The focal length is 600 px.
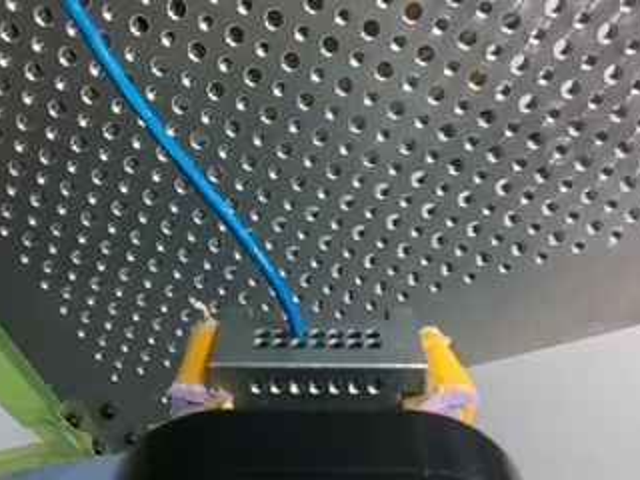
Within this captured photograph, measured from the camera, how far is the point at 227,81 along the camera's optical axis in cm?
29.6

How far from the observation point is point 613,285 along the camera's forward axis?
0.35 metres

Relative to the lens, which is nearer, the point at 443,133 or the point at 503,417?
the point at 443,133

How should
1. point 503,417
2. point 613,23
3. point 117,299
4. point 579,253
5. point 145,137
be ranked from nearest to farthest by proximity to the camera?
point 613,23 → point 145,137 → point 579,253 → point 117,299 → point 503,417

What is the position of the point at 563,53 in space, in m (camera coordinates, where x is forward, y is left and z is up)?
(0.288, -0.114, 0.088)

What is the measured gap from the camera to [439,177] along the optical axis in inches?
12.56

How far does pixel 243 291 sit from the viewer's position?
1.185 feet

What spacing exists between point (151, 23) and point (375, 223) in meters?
0.15

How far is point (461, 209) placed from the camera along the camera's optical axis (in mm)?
328

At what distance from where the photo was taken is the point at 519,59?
0.29 meters

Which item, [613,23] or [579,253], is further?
[579,253]

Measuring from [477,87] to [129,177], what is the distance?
185 mm

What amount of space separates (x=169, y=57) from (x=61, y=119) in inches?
2.66

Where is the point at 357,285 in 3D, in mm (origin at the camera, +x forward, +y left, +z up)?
(356, -22, -27)

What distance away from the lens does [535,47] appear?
0.28m

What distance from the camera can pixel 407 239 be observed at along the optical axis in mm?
339

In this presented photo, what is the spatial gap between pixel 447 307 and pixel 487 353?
0.05m
